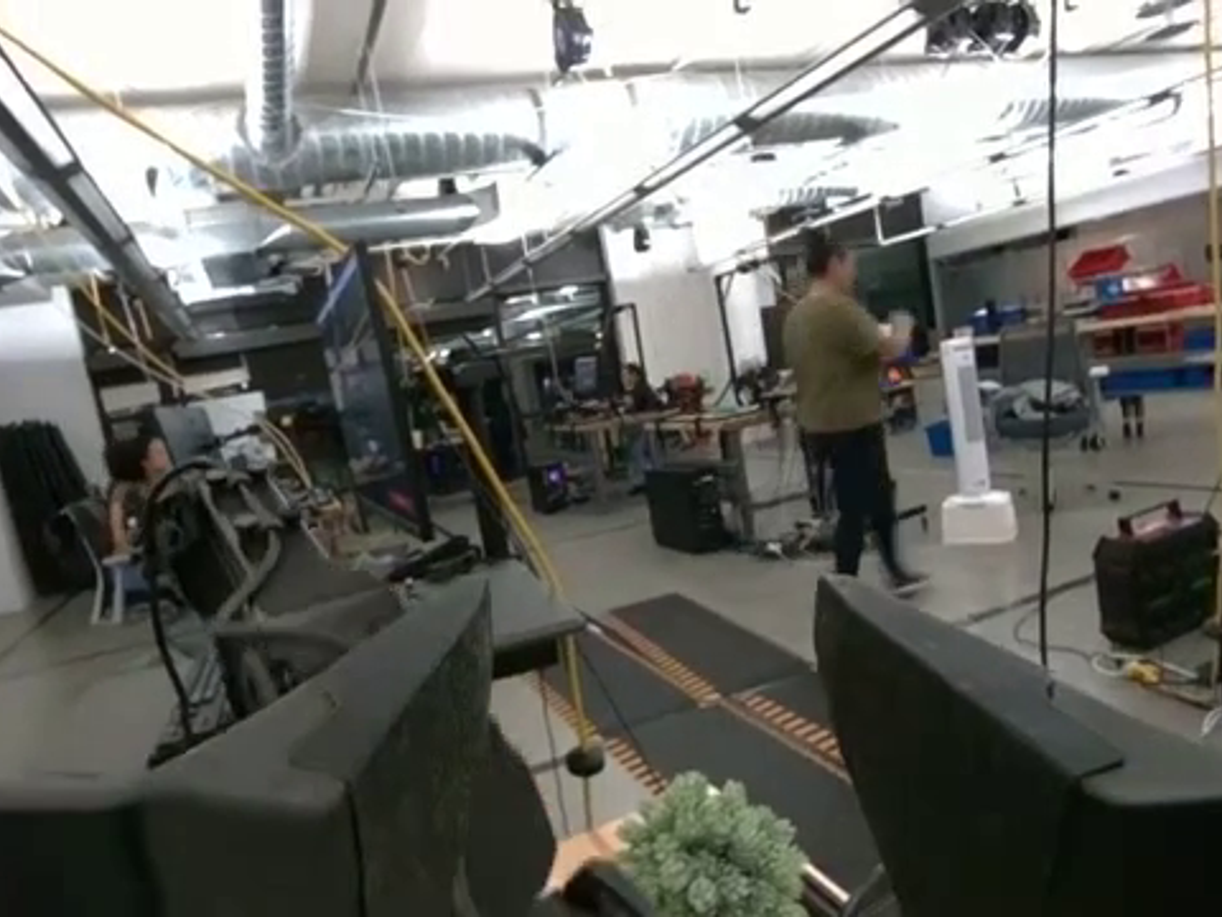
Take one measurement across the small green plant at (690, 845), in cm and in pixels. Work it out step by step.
True size ≈ 12.3 cm
Endpoints: (625, 845), (795, 845)
Apparent size = 795 - 625 = 170 px
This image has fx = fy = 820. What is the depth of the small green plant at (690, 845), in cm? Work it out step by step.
Distance from the camera = focal length * true size / apparent size = 820 * 12.3 / 170 = 59.3 cm
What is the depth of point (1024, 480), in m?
5.005
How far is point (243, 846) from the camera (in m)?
0.042
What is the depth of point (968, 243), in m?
5.528
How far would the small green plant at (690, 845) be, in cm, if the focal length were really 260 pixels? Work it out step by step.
Distance from the camera = focal length * true size / apparent size = 260 * 12.3 / 170 = 18.8 cm
